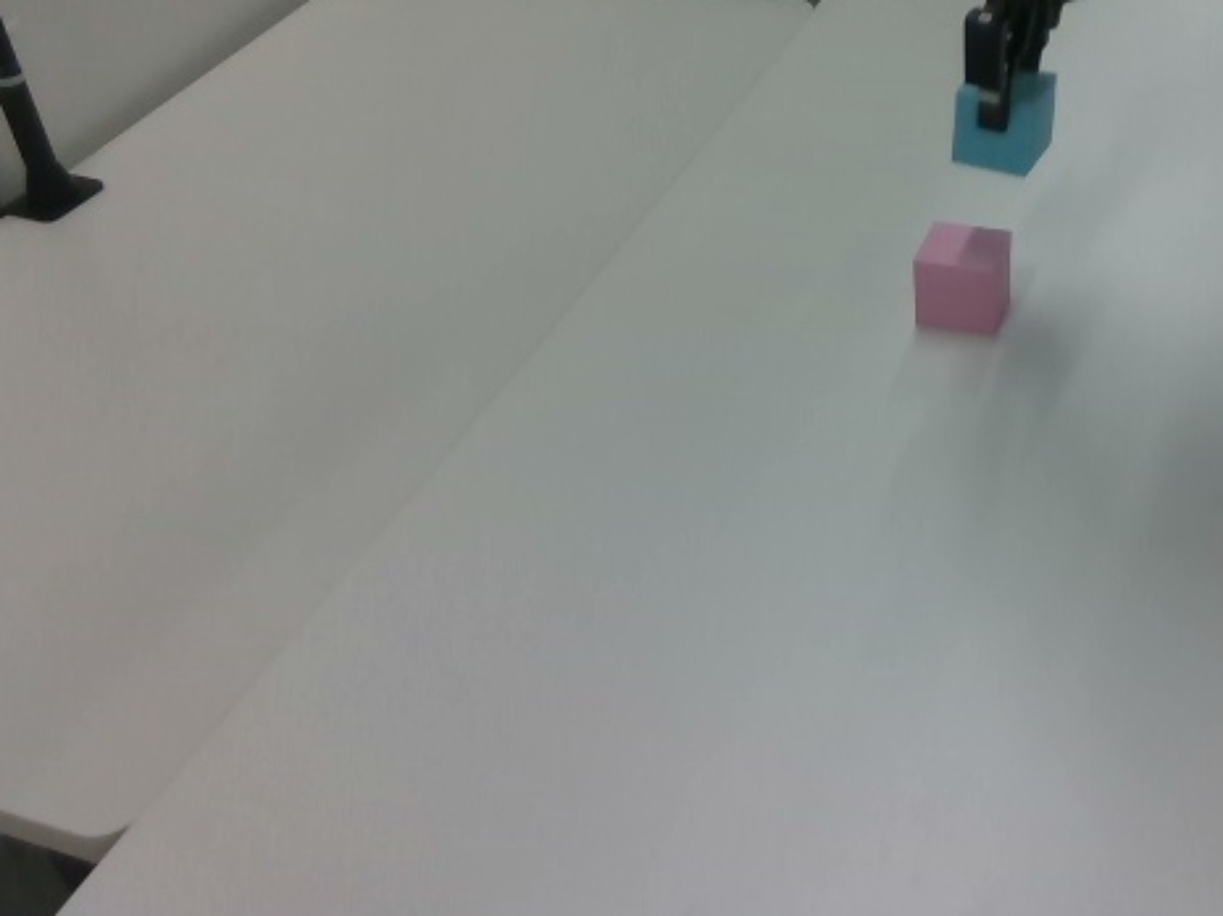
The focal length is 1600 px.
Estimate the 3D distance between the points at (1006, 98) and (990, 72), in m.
0.04
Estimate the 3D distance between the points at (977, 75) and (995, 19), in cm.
5.1
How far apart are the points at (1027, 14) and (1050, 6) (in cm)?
4.3
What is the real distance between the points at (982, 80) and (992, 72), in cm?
0.9
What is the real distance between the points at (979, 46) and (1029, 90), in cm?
11.9
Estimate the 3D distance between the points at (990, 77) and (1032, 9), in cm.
5.5
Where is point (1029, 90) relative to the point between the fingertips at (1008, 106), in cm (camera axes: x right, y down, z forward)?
1.8, -1.4, 1.6
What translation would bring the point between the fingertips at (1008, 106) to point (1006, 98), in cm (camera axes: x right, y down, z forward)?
-0.8, 0.1, -4.2
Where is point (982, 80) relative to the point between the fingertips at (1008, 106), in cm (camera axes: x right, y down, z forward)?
-2.8, -0.7, -7.0
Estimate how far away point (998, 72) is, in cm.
111.3
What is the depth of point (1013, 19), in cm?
111.7
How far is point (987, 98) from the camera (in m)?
1.15
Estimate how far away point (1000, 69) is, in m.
1.11
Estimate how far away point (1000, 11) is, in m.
1.10
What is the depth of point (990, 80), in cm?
112.4
